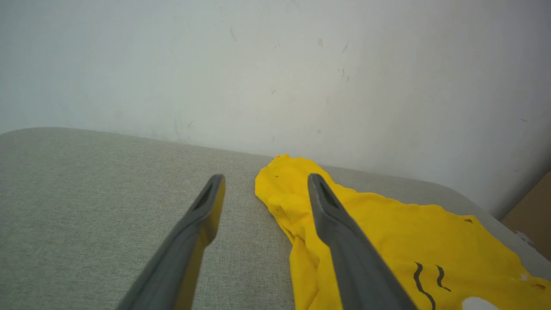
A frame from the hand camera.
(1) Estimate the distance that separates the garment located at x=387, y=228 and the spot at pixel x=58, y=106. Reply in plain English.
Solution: roughly 78.4cm
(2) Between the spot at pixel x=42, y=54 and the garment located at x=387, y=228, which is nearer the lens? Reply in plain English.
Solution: The garment located at x=387, y=228 is closest.
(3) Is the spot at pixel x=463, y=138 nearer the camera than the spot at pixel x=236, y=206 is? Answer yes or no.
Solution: No.
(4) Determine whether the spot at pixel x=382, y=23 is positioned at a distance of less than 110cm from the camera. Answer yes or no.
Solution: Yes.
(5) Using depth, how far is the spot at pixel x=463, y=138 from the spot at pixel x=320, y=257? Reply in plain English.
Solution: Close to 74.1cm.
